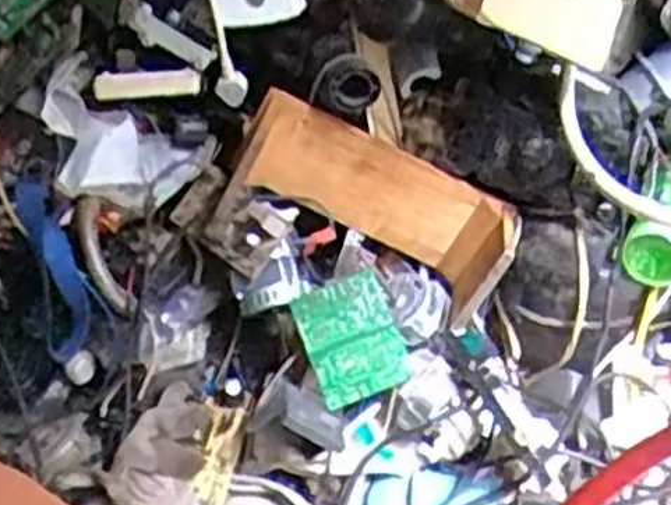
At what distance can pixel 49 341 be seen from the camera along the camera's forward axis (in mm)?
1065

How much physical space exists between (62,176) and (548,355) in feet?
1.80

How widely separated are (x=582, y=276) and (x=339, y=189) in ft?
0.90

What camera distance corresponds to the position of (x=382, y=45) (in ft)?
3.50

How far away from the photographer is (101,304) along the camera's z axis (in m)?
1.05

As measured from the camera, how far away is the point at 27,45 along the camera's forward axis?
40.59 inches

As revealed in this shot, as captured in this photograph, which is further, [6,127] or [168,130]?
[168,130]

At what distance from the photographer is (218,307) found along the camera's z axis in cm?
119.6

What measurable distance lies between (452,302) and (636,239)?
22.8cm

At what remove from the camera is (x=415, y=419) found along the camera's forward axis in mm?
1020

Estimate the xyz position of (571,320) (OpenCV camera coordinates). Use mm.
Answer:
(249, 71, 1044)

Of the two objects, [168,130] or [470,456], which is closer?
[470,456]

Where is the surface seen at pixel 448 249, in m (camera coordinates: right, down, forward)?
(0.127, -0.004, 1.116)

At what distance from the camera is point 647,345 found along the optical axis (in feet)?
3.42

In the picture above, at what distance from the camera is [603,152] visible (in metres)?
1.02

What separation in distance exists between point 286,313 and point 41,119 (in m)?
0.32

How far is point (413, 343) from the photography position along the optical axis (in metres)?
1.06

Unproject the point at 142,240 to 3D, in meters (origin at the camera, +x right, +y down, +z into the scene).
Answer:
(-0.206, -0.013, 1.076)

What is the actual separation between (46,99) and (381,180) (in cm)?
35.2

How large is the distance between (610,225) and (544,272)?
0.272 ft

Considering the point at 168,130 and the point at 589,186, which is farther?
the point at 168,130
